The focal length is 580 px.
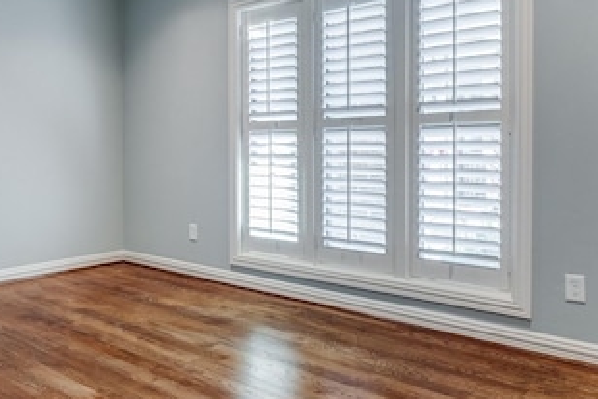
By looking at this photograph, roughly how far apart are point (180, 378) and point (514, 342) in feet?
5.56

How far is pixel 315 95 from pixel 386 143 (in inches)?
23.3

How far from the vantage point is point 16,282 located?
4090 mm

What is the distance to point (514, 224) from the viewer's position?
3132 mm

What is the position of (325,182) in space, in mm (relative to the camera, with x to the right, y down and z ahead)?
(142, -119, 3808)

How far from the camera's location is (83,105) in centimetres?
460

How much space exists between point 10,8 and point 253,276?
2726mm

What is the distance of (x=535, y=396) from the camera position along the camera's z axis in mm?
2621

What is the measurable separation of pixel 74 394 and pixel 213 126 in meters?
2.47

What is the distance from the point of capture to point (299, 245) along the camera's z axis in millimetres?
3962

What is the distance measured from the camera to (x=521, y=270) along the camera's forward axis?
3.13 m

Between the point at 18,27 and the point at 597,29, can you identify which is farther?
the point at 18,27

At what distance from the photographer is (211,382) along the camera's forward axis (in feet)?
8.27

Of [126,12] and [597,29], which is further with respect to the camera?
[126,12]

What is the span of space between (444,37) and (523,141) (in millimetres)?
691

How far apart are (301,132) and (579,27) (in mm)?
1615

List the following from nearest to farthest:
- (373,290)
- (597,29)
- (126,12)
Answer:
(597,29) → (373,290) → (126,12)

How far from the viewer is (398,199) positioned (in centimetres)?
349

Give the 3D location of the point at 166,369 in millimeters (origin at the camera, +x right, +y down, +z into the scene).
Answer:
(-617, 777, 2634)

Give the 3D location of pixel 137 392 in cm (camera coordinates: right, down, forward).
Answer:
(-68, 80, 237)

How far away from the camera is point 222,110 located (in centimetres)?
427

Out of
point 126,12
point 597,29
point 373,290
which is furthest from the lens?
point 126,12
